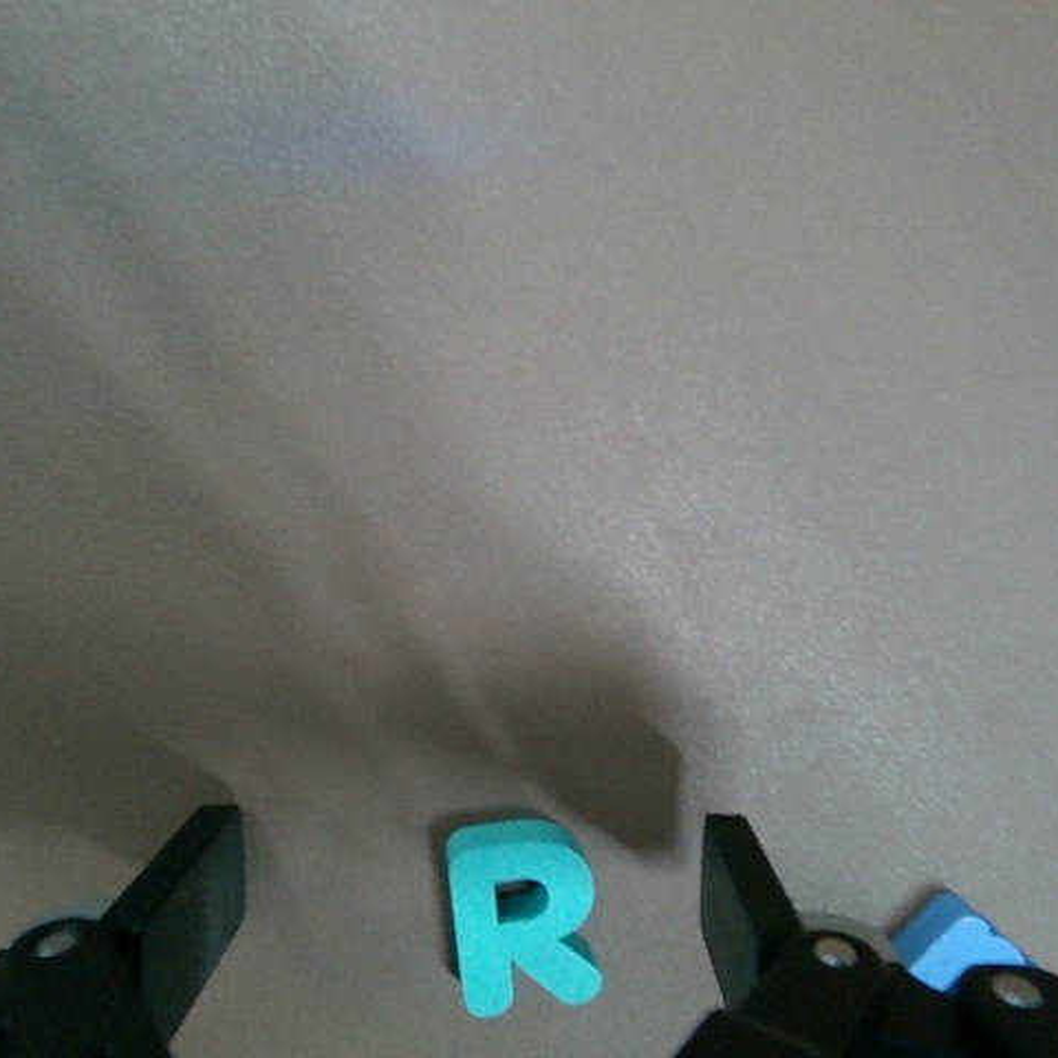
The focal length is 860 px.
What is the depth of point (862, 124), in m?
0.138
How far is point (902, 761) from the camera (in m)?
0.160
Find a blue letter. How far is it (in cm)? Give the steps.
Location: (523, 926)
Endpoints: (514, 820), (532, 978)
Apparent size = sqrt((532 - 514)**2 + (978 - 820)**2) = 159 px
Real size ~ 2.9 cm
Distance from the camera = focal length * real size / apparent size = 860 * 2.9 / 159 = 15.7 cm
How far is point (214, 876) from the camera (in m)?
0.140
